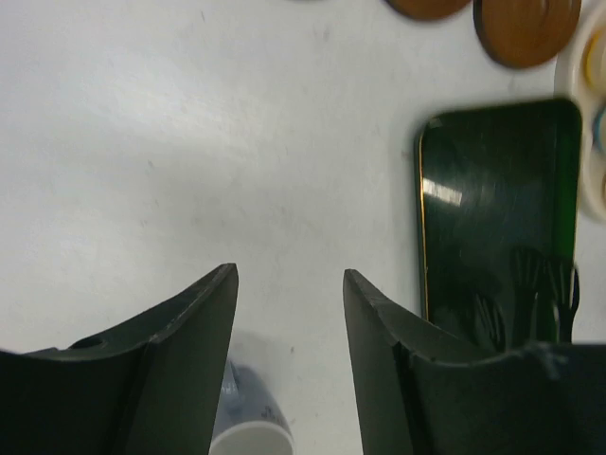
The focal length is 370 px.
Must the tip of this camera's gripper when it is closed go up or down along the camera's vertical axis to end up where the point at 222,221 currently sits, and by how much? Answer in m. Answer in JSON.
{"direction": "up", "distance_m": 0.026}

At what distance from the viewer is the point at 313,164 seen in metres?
0.317

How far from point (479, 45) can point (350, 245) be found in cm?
21.5

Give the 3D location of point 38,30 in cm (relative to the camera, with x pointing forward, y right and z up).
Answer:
(24.5, -17.5, 13.3)

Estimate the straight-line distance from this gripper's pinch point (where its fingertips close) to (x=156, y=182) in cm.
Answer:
18.2

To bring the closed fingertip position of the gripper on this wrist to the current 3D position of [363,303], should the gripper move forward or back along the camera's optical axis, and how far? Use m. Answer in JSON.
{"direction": "back", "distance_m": 0.047}

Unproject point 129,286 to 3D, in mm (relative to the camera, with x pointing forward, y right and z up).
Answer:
(298, -138, -44)

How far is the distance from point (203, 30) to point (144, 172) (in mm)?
113

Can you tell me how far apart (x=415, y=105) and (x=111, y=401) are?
33.3cm

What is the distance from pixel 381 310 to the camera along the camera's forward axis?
3.78 inches

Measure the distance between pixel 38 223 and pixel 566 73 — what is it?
1.569ft

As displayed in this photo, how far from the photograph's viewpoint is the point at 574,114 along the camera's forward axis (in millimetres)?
356

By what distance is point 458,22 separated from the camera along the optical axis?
323 millimetres

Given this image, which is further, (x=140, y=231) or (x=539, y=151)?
(x=539, y=151)

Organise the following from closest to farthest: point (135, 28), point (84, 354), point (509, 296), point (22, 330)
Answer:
point (84, 354) → point (135, 28) → point (22, 330) → point (509, 296)

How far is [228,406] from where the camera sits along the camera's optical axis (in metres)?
0.274

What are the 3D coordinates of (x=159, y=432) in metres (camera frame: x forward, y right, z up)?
(0.074, -0.028, -0.040)

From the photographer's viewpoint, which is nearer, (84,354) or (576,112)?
(84,354)

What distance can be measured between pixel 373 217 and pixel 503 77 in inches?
7.14

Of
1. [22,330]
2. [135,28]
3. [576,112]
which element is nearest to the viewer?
[135,28]

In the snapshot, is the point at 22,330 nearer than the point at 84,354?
No

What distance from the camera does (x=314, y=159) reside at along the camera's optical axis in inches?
12.44

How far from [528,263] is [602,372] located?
0.432 meters

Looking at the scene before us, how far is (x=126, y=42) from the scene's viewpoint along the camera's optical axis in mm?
259

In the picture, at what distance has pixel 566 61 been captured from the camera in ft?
1.153

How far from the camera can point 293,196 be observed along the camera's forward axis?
31.8 cm

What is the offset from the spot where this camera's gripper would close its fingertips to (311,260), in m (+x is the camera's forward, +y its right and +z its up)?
(0.187, 0.014, -0.008)
